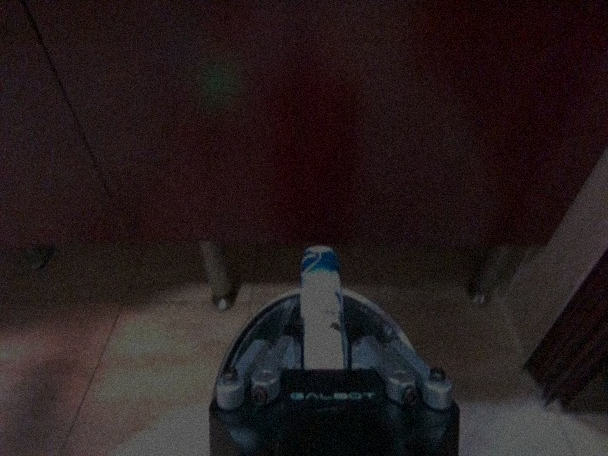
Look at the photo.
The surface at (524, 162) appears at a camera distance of 453 mm.
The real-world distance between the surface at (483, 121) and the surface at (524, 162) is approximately 96 mm.
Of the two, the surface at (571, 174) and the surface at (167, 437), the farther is the surface at (167, 437).
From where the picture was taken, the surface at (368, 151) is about 446 mm away.
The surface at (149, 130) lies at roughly 434 mm from the camera.
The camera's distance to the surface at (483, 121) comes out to 419 mm.
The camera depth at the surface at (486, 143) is 438 mm.
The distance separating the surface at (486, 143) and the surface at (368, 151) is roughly 169 mm.
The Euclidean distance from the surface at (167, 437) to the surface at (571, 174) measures 730 mm.
